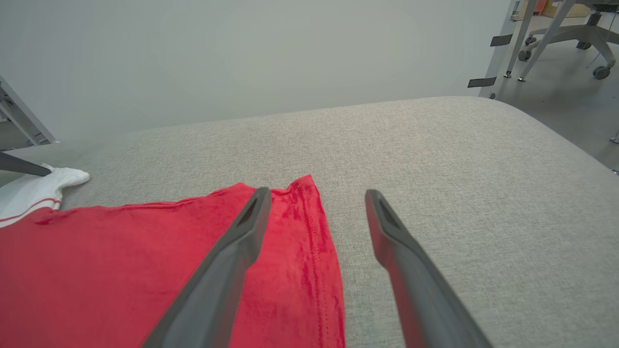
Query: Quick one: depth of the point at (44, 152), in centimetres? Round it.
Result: 36 centimetres
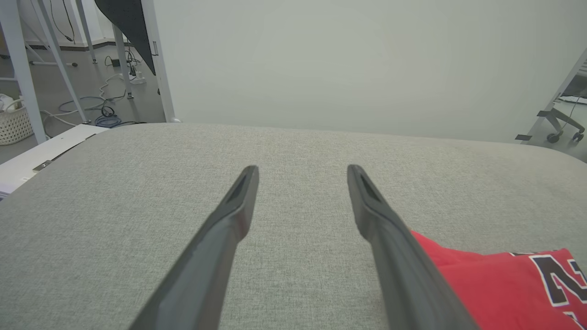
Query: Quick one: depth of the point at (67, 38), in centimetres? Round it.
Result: 209 centimetres
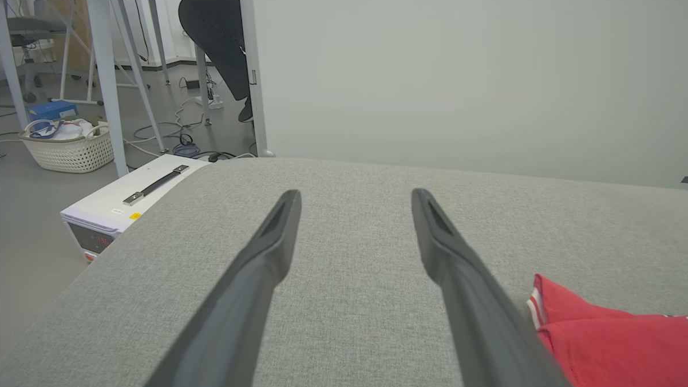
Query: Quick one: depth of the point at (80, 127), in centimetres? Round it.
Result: 112 centimetres
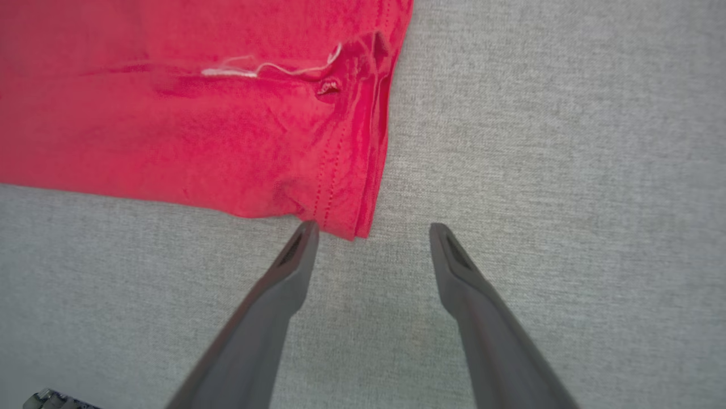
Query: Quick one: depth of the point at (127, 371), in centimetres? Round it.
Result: 15 centimetres
